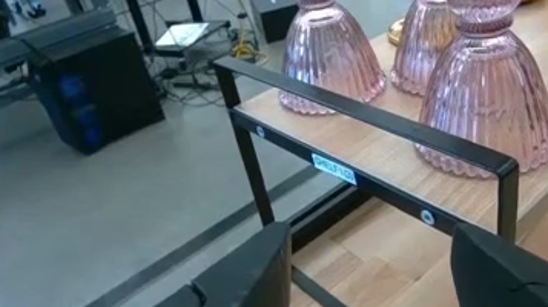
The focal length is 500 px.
<question>How far forward along the gripper's pointing direction does the pink holders at pixel 485,59 sit relative to the gripper's fingertips?</question>
<answer>13.1 centimetres.</answer>
<question>lateral/vertical alignment correction for the pink holders at pixel 485,59</question>
<answer>Right by 6.1 centimetres, then up by 2.0 centimetres.</answer>
